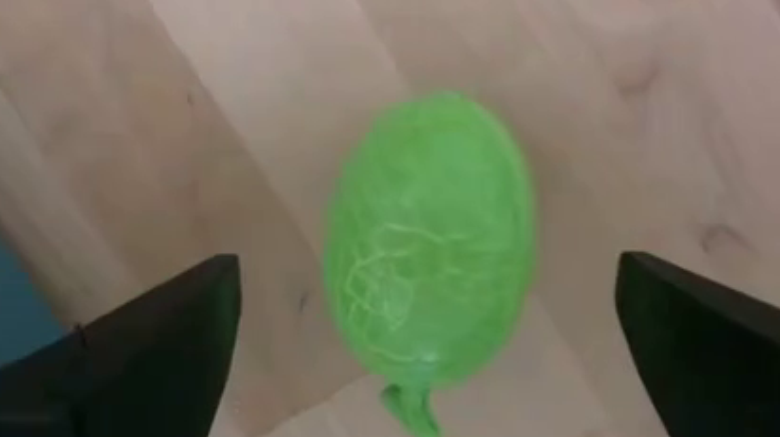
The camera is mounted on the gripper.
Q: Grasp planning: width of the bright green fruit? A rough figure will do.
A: around 5 cm
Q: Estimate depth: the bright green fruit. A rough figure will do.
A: around 13 cm
